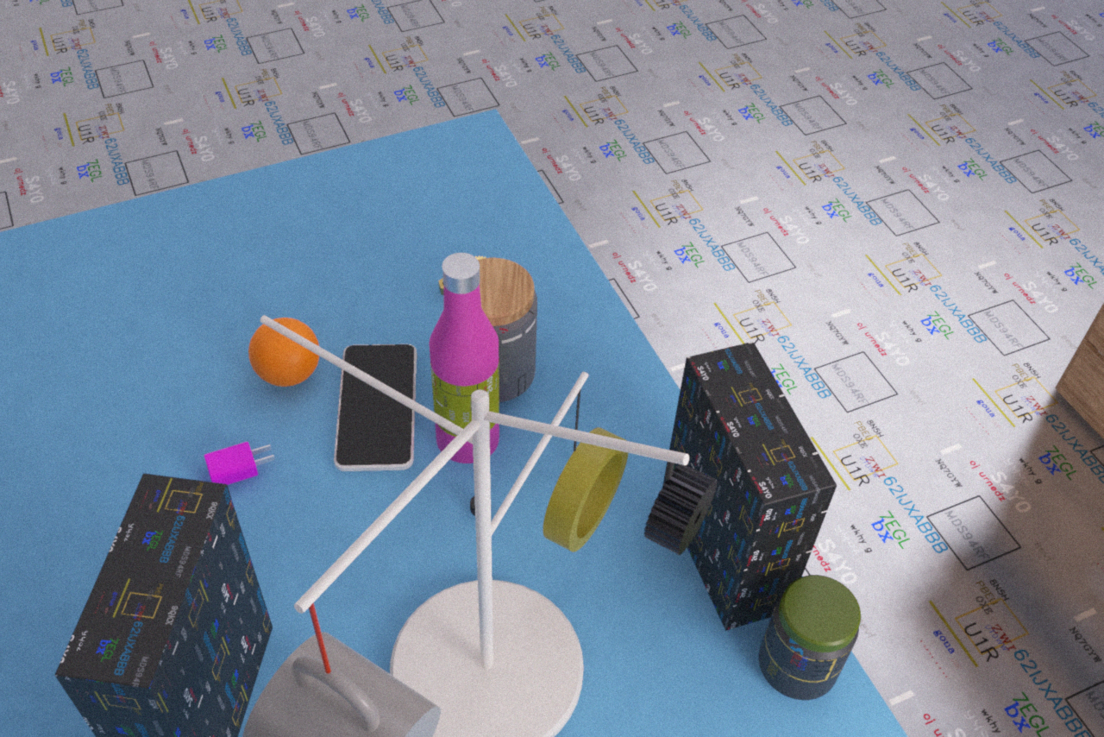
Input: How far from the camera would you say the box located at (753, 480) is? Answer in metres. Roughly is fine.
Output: around 0.85 m
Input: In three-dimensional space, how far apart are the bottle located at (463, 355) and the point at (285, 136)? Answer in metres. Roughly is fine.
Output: around 1.93 m
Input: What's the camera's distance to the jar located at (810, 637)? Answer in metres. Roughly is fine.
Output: around 0.88 m
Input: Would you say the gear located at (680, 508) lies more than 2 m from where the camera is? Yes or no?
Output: no
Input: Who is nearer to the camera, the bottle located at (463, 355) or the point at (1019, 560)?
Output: the bottle located at (463, 355)
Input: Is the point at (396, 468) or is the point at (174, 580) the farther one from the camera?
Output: the point at (396, 468)
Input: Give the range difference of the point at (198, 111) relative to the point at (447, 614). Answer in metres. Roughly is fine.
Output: around 1.82 m
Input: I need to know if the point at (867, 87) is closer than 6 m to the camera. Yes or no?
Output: yes
